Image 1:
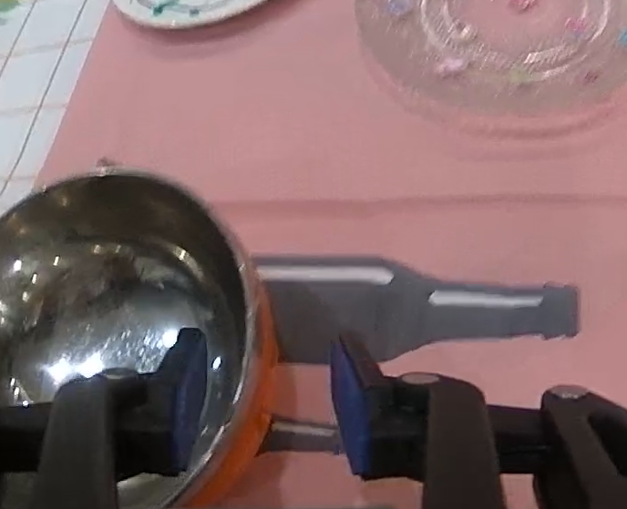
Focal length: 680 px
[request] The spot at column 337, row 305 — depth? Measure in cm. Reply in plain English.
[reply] Roughly 25.2 centimetres.
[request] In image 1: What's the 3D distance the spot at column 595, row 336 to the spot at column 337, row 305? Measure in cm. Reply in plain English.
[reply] Around 9.4 centimetres.
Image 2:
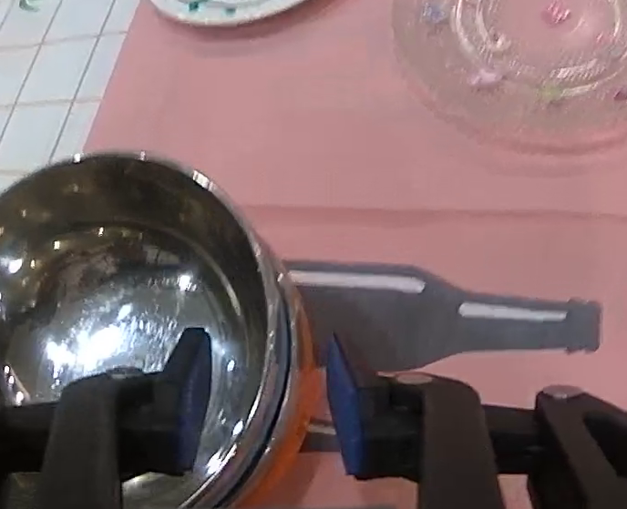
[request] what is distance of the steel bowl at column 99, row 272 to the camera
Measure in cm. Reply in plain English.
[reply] 19.3 centimetres.
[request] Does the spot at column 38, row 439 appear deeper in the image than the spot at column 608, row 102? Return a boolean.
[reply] false
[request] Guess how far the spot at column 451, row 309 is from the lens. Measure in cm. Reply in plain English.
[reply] The camera is 25.2 centimetres from the spot at column 451, row 309.
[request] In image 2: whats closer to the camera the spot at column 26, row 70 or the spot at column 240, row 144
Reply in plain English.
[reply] The spot at column 240, row 144, it seems.
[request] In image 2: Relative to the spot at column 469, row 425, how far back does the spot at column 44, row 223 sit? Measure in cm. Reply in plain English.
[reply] The spot at column 44, row 223 is 10.8 centimetres farther back.
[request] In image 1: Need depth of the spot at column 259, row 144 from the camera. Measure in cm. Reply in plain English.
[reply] 29.4 centimetres or so.
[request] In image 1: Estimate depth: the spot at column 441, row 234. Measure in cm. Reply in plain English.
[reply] About 25.1 centimetres from the camera.
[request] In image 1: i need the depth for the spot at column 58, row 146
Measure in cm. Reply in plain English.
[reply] Its depth is about 33.4 centimetres.
